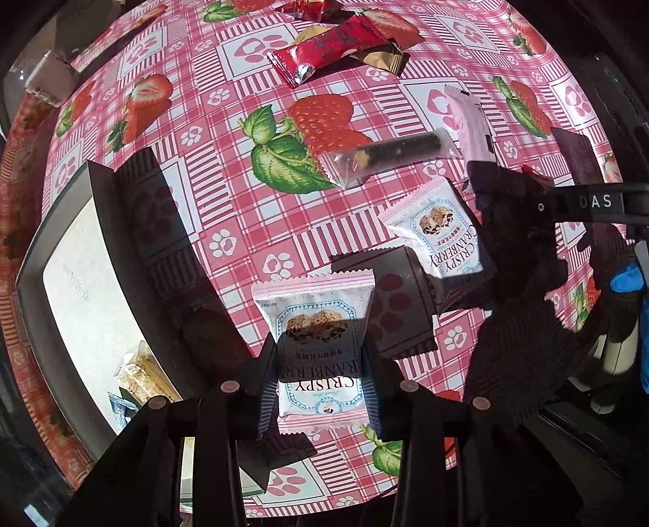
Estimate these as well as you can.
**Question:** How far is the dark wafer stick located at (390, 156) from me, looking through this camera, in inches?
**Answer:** roughly 6.0 inches

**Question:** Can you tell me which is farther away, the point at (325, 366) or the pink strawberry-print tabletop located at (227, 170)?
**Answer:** the pink strawberry-print tabletop located at (227, 170)

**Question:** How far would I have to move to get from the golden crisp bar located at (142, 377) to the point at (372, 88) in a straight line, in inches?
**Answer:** roughly 11.3 inches

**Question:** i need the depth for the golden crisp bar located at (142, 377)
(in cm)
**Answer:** roughly 14.4 centimeters

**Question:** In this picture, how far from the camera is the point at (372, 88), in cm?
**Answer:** roughly 15.2 centimeters

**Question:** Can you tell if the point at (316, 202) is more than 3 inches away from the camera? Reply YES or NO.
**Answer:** YES

